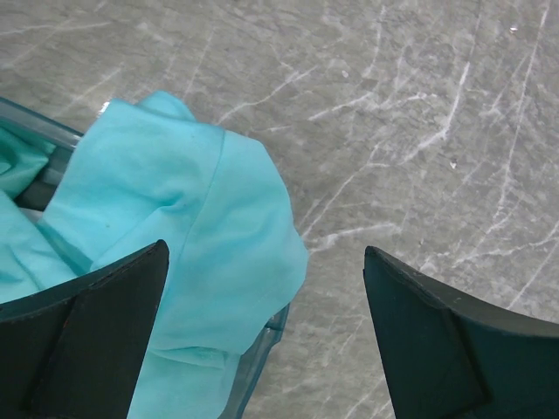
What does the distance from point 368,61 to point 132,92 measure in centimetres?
24.9

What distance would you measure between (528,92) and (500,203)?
0.153 metres

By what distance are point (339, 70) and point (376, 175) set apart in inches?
4.79

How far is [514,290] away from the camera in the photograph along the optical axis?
1.516 ft

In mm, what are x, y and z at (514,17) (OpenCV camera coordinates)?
(304, -249, 435)

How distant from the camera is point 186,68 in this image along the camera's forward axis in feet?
1.051

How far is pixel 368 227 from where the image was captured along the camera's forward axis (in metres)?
0.388

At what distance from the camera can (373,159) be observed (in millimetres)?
385

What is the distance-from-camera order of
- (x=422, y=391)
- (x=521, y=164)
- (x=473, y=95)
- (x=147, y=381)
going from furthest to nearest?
1. (x=521, y=164)
2. (x=473, y=95)
3. (x=147, y=381)
4. (x=422, y=391)

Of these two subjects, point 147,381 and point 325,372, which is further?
point 325,372

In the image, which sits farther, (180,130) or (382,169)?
(382,169)

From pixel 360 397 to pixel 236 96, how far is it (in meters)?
0.364

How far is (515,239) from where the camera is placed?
45.7cm

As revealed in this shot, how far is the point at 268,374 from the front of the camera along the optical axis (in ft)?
1.187

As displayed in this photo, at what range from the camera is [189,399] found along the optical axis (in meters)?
0.235

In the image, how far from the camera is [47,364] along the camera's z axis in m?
0.074

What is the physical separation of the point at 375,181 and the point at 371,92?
9.8 centimetres

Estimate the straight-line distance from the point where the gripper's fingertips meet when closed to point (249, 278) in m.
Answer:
0.107

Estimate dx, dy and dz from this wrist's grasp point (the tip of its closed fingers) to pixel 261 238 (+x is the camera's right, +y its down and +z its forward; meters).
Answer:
(-0.007, 0.003, 0.107)

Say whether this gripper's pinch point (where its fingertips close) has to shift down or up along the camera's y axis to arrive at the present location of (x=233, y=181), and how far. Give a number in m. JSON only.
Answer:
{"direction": "up", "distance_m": 0.039}

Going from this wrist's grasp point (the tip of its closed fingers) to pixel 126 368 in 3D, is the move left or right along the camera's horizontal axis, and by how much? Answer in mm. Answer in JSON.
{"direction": "left", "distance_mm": 44}

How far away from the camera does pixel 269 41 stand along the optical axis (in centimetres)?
34.2

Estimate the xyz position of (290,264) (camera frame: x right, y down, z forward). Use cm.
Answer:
(0.9, 4.1, 26.3)

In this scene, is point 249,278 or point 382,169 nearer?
point 249,278

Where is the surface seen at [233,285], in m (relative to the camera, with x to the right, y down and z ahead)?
(-0.032, 0.053, 0.246)

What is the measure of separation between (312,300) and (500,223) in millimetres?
279

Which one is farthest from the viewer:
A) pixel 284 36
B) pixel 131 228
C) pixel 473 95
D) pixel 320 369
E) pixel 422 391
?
pixel 473 95
